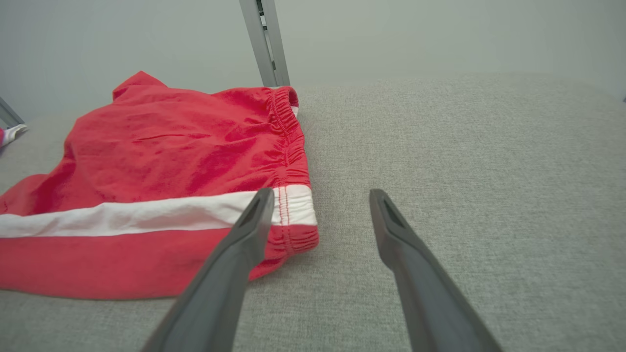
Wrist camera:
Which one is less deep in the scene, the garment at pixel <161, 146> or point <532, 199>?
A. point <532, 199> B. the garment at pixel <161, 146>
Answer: A
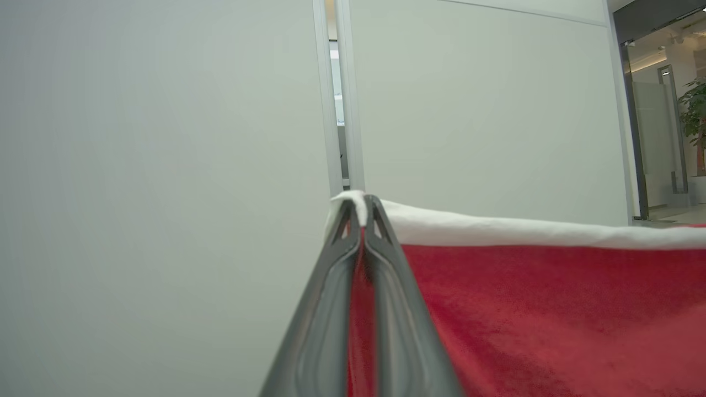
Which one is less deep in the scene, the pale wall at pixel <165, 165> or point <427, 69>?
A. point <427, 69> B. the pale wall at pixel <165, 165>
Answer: B
